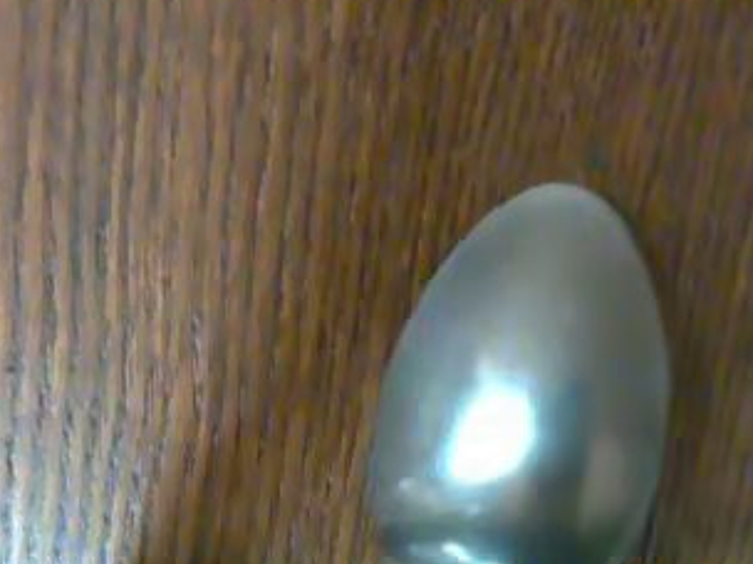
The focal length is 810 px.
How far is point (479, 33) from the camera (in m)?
0.077
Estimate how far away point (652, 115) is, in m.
0.080
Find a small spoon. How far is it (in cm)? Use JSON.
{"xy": [523, 404], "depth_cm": 8.1}
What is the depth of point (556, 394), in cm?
8.1
